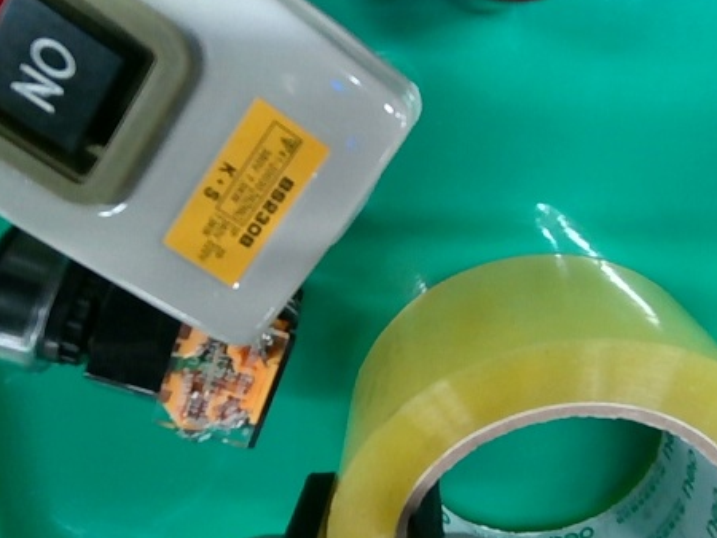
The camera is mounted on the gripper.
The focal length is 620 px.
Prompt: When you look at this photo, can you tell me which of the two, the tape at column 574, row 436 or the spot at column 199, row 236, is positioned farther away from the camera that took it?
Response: Looks like the tape at column 574, row 436.

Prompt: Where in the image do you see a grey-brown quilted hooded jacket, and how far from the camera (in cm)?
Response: I don't see the grey-brown quilted hooded jacket anywhere in the frame.

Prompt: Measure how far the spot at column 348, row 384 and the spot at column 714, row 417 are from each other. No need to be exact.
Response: The distance is about 9 centimetres.

